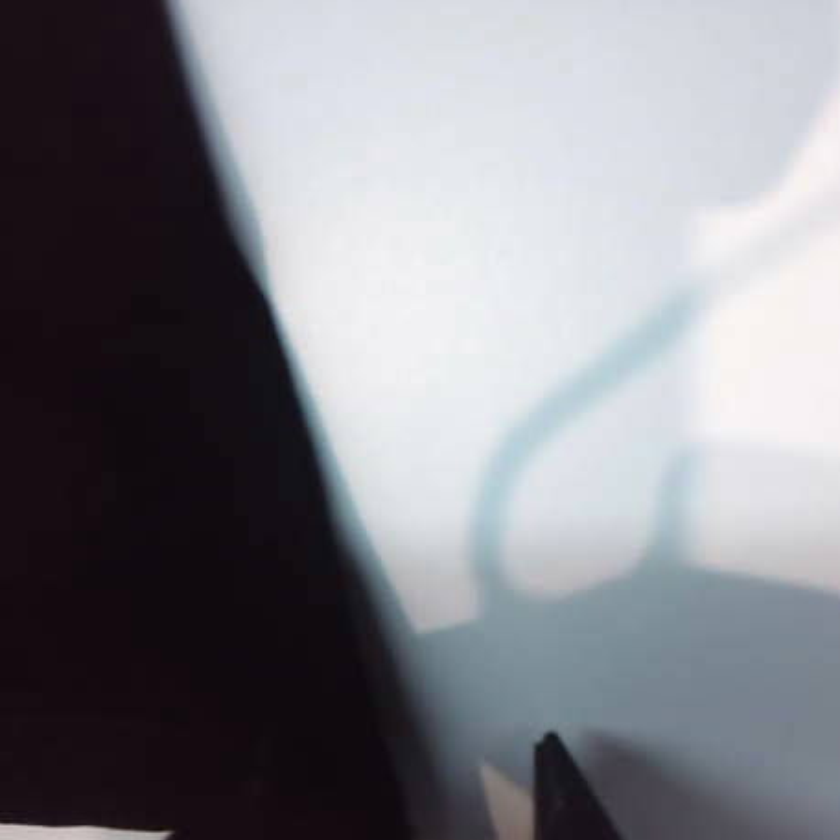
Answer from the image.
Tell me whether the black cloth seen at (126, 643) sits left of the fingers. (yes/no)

yes

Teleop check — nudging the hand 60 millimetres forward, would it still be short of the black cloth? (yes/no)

no

